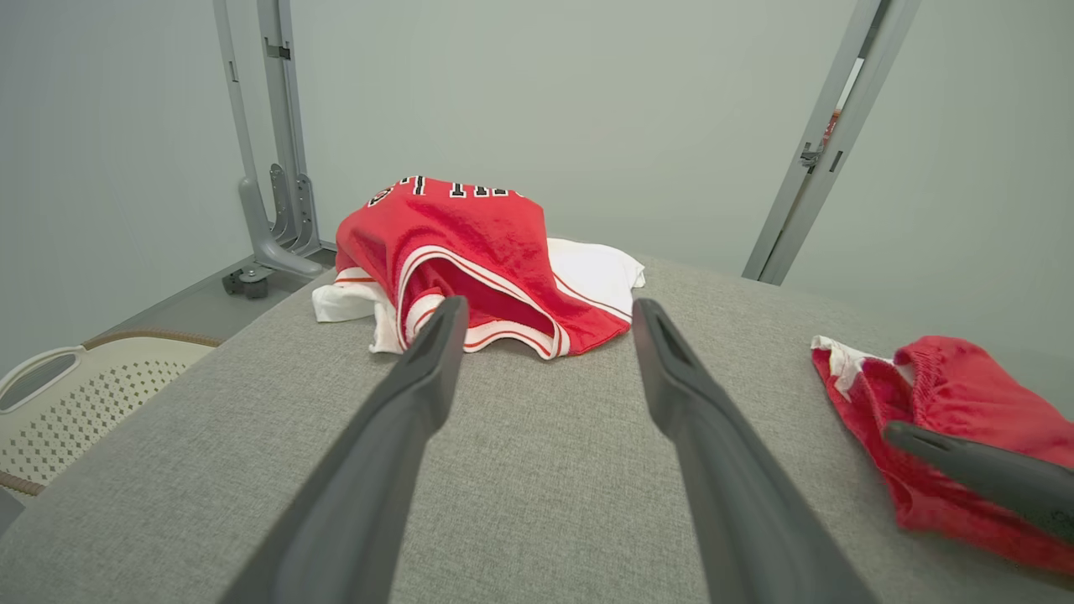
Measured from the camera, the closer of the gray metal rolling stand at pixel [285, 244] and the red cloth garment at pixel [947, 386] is the red cloth garment.
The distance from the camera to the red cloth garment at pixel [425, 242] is 289 millimetres.
